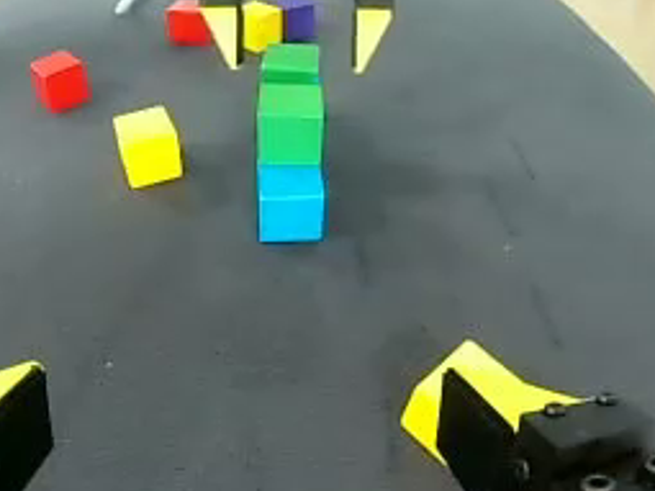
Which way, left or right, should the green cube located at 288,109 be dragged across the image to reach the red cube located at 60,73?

left

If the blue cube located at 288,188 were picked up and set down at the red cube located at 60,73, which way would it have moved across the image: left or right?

left

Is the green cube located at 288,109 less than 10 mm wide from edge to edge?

no

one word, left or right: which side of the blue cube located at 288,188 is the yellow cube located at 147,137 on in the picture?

left

